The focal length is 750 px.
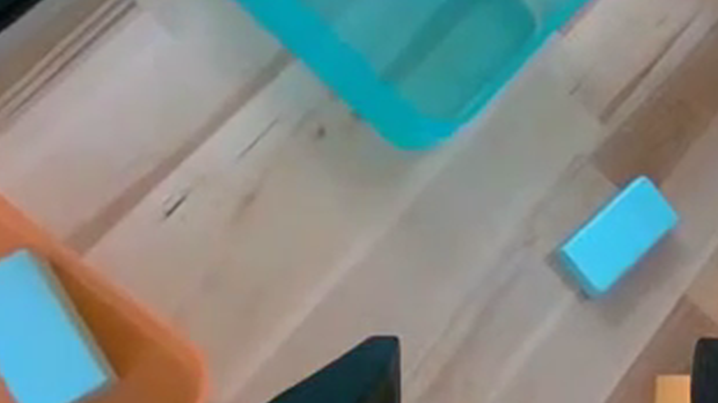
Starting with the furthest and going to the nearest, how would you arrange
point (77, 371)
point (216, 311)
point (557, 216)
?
point (557, 216) → point (216, 311) → point (77, 371)

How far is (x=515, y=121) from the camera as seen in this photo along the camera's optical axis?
0.378 m

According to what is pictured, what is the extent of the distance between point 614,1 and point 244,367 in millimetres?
271

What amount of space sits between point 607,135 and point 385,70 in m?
0.120

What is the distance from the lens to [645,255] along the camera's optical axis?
0.366m

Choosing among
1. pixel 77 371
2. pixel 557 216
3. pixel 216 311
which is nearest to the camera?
pixel 77 371

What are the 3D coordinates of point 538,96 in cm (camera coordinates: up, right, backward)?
(5.5, 9.4, -38.3)

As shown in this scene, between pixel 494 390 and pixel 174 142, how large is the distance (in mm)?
185

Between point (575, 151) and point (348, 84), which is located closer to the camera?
point (348, 84)

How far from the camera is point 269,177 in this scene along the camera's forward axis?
360 millimetres

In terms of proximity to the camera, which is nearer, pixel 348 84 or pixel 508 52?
pixel 348 84

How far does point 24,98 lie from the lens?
358 millimetres

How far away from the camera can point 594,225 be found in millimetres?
352

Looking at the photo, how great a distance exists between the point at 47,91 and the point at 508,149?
21.1 cm

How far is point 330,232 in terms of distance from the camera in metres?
0.356

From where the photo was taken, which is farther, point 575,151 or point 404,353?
point 575,151

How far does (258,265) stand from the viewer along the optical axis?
1.147 feet

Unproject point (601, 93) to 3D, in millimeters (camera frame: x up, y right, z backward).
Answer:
(57, 129, -386)

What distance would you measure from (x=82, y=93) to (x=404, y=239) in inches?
6.16

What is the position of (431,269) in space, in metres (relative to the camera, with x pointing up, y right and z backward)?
(-0.033, 0.036, -0.356)

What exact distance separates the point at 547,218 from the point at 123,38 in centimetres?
21.5

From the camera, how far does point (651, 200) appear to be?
35.8cm

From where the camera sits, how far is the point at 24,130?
1.164 ft
